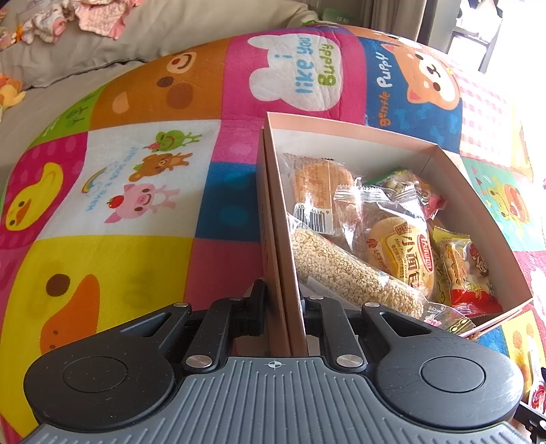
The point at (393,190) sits twenty centimetres from the camera.
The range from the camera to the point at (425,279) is fifteen centimetres.
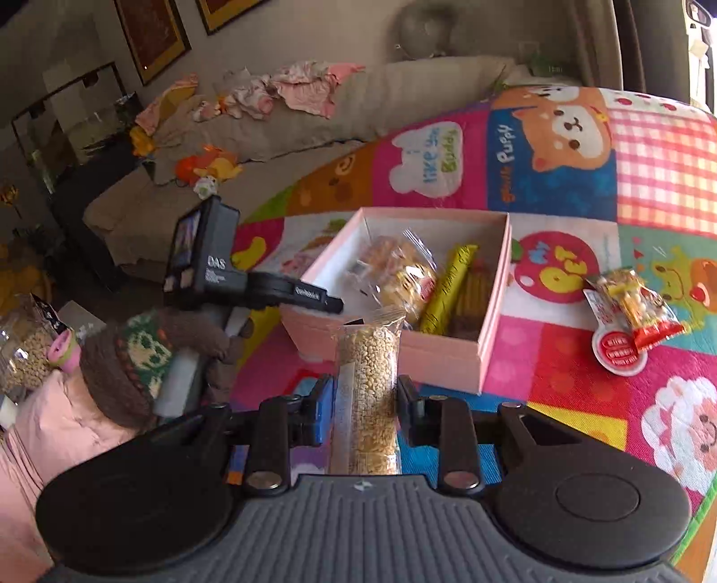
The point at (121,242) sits one hundred fifty centimetres from the camera.
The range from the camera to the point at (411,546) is four centimetres.
